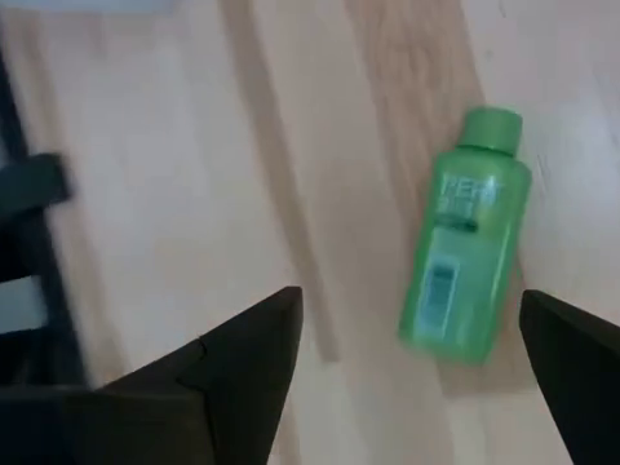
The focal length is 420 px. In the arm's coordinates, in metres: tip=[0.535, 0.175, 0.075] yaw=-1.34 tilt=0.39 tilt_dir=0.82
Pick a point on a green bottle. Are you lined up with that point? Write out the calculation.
Green bottle: at (461, 238)
Going straight down, the gripper lands at: (431, 278)
Offset right in the image ≈ 0.011 m
Offset up in the image ≈ 0.016 m
Image right, in the arm's axes = (cos(yaw), sin(yaw)) = (cos(-1.34), sin(-1.34)) = (0.229, -0.973)
Image up, in the arm's axes = (-sin(yaw), cos(yaw)) = (0.973, 0.229)
Move = offset right · image right + offset up · image up = 0.011 · (0.229, -0.973) + 0.016 · (0.973, 0.229) = (0.018, -0.007) m
Goal = tip + move = (0.535, 0.175) + (0.018, -0.007) = (0.553, 0.168) m
Distance to move = √(0.018² + (-0.007)²) = 0.019 m
Lined up (within 0.02 m)? 0.019 < 0.02, so yes
